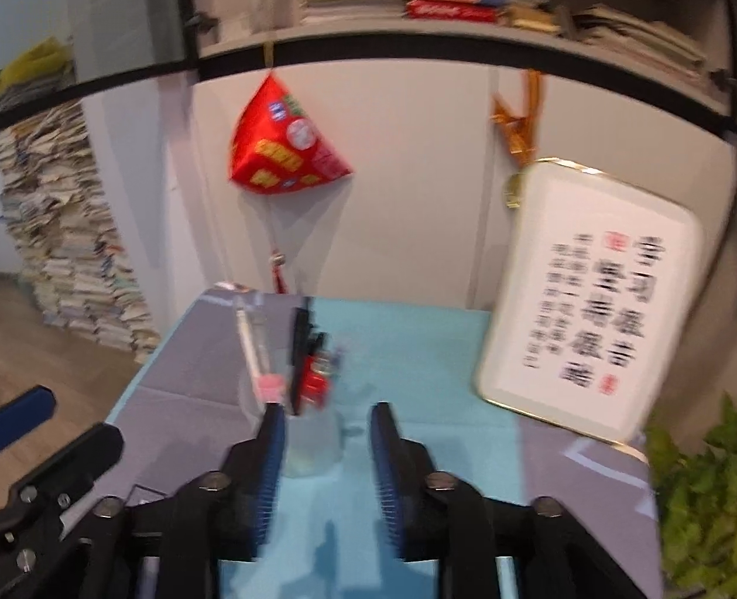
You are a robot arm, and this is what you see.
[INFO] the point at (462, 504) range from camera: 70 mm.
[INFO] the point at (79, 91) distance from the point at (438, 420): 587 mm.
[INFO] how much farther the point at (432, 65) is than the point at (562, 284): 158 mm.
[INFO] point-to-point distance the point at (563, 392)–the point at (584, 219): 161 mm.
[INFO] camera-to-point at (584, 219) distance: 278 mm.
